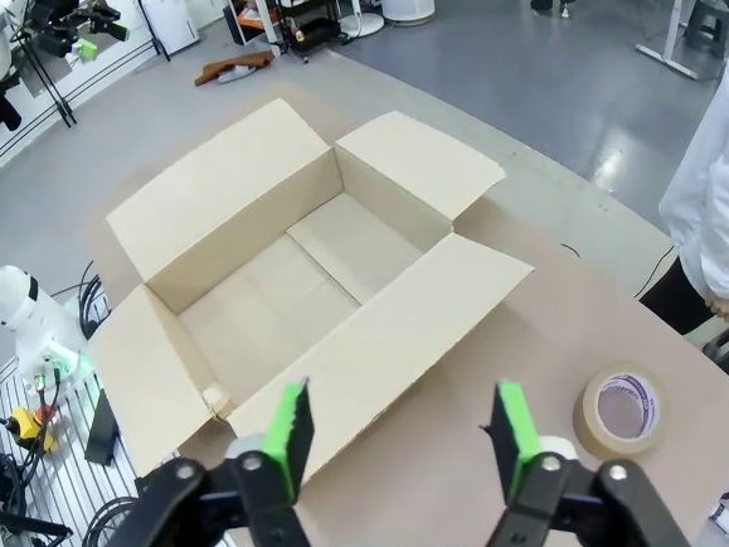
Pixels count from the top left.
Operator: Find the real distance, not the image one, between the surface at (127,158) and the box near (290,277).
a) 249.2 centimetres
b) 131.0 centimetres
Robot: a)
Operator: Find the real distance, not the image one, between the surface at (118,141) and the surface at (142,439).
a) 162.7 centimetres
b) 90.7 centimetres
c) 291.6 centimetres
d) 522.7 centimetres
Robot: c)
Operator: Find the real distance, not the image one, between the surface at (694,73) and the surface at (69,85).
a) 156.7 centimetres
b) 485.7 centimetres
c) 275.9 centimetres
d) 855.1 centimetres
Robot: b)
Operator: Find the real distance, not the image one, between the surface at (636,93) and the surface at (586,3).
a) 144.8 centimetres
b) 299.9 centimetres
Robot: a)
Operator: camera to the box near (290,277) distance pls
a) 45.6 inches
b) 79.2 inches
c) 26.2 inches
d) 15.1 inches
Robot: c)
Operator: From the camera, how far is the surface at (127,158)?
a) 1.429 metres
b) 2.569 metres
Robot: b)
